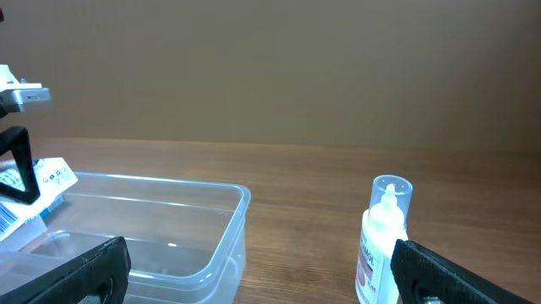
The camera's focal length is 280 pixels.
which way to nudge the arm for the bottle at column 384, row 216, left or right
Right!
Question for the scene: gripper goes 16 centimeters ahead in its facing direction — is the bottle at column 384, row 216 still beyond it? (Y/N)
N
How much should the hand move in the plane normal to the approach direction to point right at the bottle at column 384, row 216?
9.5 centimeters to the right, 7.1 centimeters down
